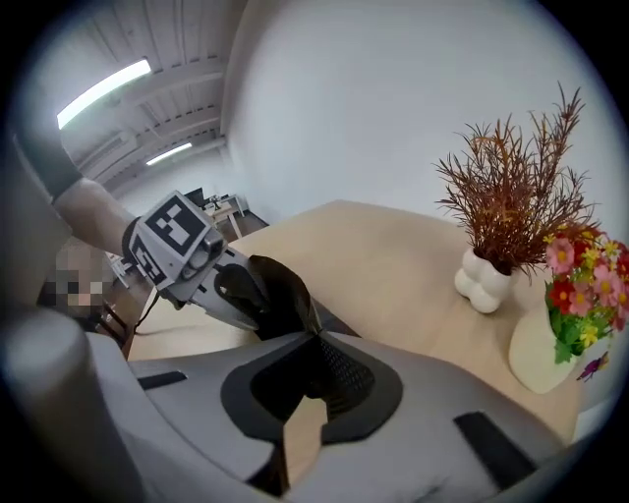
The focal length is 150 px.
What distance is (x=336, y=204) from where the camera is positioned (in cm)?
80.1

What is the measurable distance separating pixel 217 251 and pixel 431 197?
25.68 inches

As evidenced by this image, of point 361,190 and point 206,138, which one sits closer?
point 361,190

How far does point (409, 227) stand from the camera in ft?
1.449

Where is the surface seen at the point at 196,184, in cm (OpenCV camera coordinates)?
(-314.3, -176.1, 297.8)

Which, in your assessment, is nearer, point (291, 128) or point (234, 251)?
point (234, 251)

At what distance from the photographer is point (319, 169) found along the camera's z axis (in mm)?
869

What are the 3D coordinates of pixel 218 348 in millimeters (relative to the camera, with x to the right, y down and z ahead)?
(-172, 167, 201)

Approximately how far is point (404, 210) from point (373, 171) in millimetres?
222

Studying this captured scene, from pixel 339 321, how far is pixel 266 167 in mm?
1769

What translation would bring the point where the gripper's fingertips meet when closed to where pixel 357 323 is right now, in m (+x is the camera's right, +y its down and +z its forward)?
(0.069, 0.060, 0.109)

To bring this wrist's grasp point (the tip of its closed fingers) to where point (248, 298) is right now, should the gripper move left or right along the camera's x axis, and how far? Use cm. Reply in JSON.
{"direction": "left", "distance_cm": 10.6}

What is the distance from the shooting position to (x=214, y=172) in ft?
10.352

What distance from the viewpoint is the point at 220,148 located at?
2922mm

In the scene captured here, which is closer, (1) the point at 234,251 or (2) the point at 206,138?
(1) the point at 234,251

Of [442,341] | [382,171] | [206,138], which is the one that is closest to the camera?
[442,341]

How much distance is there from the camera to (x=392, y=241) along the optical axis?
0.392 metres

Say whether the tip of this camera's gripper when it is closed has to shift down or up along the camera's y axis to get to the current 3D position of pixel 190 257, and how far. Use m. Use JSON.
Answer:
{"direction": "up", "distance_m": 0.047}

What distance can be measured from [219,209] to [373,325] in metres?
1.975

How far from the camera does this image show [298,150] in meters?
0.940

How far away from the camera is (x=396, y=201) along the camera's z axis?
58.2 cm

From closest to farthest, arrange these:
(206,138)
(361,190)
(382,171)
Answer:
(382,171)
(361,190)
(206,138)

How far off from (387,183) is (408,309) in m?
0.554

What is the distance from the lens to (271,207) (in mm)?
1956

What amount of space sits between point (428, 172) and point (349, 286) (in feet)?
1.643

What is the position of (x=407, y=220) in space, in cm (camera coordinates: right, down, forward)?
(33.0, -11.7, 48.9)

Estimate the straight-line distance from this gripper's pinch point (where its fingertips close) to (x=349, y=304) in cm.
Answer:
16.2
